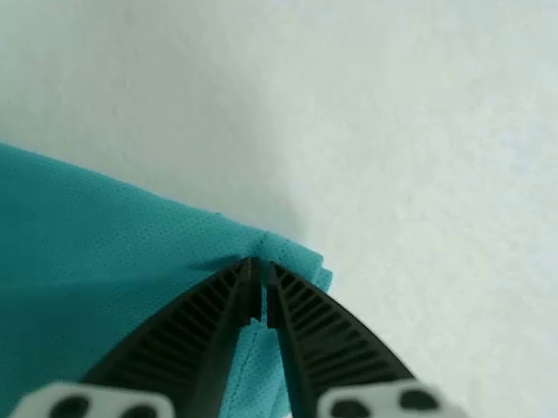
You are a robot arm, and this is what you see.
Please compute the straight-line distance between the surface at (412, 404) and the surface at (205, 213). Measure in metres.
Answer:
0.087 metres
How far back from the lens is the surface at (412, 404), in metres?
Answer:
0.073 metres
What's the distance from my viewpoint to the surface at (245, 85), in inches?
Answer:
5.7 inches
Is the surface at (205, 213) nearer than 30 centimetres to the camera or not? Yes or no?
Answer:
yes
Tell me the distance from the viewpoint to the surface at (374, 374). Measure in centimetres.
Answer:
8.4 centimetres
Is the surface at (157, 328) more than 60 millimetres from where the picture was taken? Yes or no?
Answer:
yes
